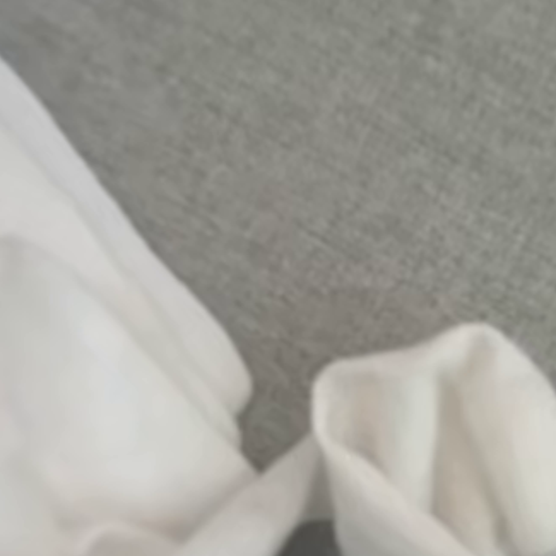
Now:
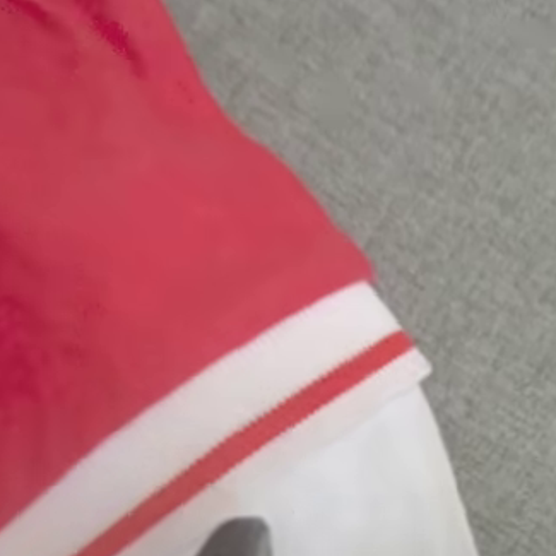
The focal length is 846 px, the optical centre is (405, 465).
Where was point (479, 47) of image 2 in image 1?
[212, 44]
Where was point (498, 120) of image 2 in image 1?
[242, 139]
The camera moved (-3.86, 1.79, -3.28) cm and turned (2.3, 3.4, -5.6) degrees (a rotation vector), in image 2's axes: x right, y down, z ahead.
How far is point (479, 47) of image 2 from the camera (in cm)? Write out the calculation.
Same point in image 1: (212, 44)
Lens distortion: small
Corrected for the turn = (212, 44) rotated by (-2.3, -3.4, 5.6) degrees = (203, 61)
Parallax in x = 203 - 479 = -276 px
Pixels from centre = 203 - 405 = -202 px
Depth = (focal length * move right - pixels from centre * move ahead) / parallax = (846 * (-3.86) - (-202) * (-3.28)) / (-276) = (-3265.56 - 662.56) / (-276) = -3928.12 / (-276) = 14.2 cm
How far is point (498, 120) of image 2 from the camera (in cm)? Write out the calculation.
Same point in image 1: (242, 139)
Lens distortion: small
Corrected for the turn = (242, 139) rotated by (-2.3, -3.4, 5.6) degrees = (223, 157)
Parallax in x = 223 - 498 = -275 px
Pixels from centre = 223 - 405 = -182 px
Depth = (focal length * move right - pixels from centre * move ahead) / parallax = (846 * (-3.86) - (-182) * (-3.28)) / (-275) = (-3265.56 - 596.96) / (-275) = -3862.52 / (-275) = 14.0 cm
